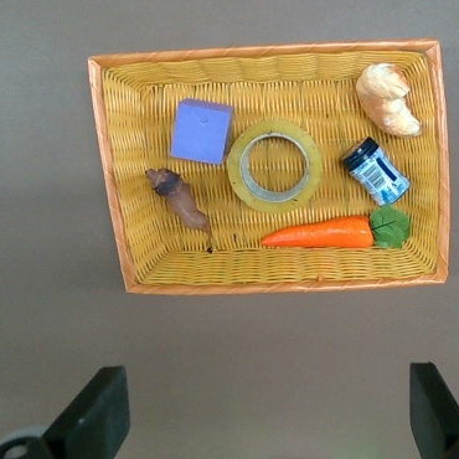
(1) Would recording the width of the tape at (269,201) in place of the width of the yellow tray at (300,83) overestimate or underestimate the true width of the yellow tray at (300,83)?
Solution: underestimate
(2) Is the statement that the yellow tray at (300,83) outsizes the tape at (269,201) in real life untrue?
Solution: no
